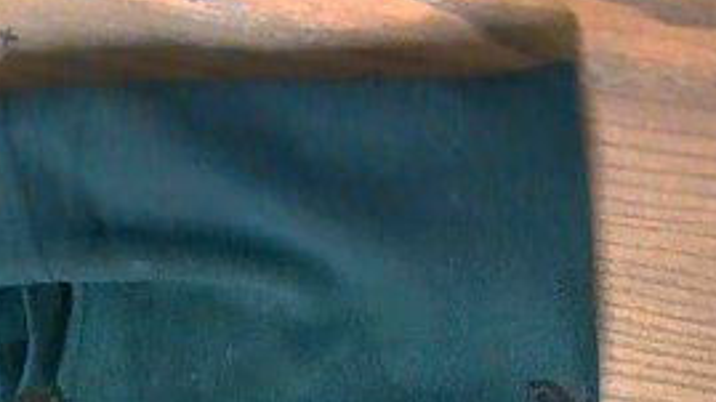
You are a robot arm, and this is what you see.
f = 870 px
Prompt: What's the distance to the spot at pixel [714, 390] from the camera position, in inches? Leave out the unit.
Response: 9.7

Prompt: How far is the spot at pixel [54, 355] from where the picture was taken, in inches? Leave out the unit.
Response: 8.9

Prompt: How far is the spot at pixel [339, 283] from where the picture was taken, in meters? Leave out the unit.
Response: 0.229

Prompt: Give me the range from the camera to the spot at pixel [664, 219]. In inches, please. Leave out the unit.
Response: 9.5

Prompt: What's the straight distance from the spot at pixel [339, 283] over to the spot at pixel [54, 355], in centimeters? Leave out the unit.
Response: 7.8

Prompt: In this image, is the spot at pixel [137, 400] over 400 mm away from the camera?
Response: No

